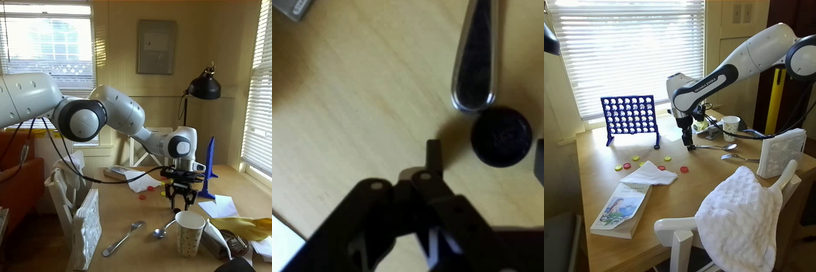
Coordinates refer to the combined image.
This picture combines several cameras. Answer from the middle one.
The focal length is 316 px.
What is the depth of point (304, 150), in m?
0.17
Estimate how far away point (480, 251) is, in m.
0.08
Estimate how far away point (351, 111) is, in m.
0.17
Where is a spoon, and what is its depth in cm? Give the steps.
Position in the image: (479, 36)
Edges: (460, 35), (499, 38)
Span in pixels = √((499 - 460)² + (38 - 35)²) = 39 px
Real span ≈ 1.9 cm
Distance from the camera = focal length × real span / span in pixels = 316 × 1.9 / 39 = 15.4 cm
